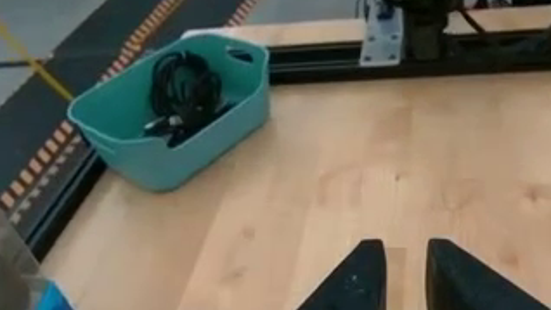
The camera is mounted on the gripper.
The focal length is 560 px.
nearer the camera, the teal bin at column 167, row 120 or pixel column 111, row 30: The teal bin at column 167, row 120
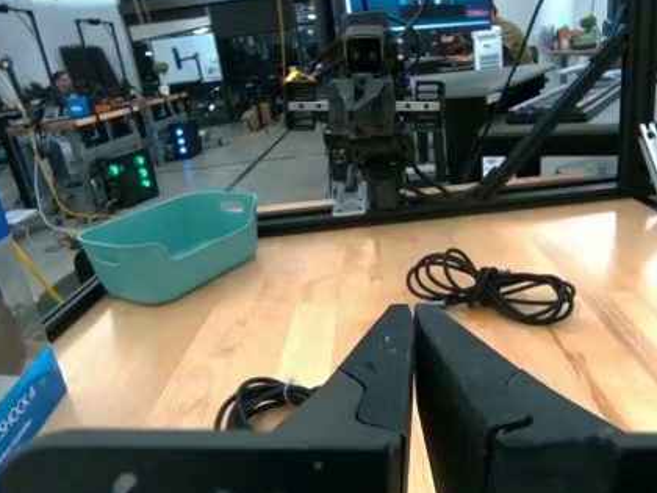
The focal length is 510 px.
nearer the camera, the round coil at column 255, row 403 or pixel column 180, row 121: The round coil at column 255, row 403
